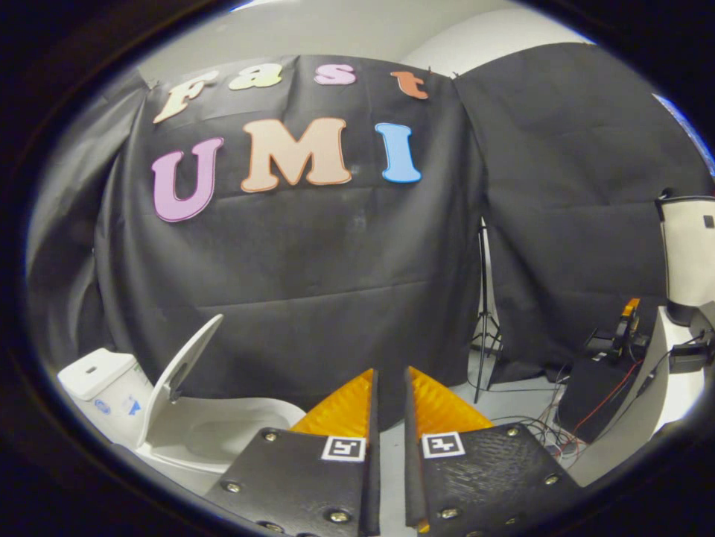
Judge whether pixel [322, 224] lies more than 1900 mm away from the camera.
no
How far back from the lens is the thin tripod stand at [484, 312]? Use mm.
about 966 mm
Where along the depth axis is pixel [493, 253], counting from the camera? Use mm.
about 943 mm
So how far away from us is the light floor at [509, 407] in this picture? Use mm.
about 815 mm
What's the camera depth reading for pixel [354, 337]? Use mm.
about 820 mm
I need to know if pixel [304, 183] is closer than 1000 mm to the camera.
yes
